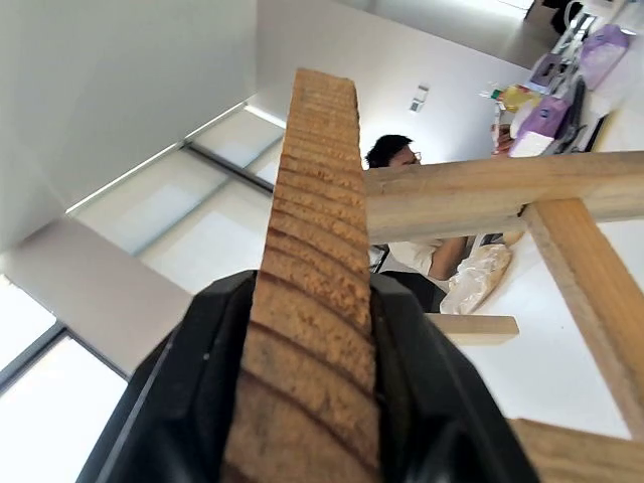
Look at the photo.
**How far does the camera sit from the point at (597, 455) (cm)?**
8.2 cm

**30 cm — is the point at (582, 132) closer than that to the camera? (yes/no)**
No

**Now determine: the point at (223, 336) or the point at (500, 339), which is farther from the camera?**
The point at (500, 339)

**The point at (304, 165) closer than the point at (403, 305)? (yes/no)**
No

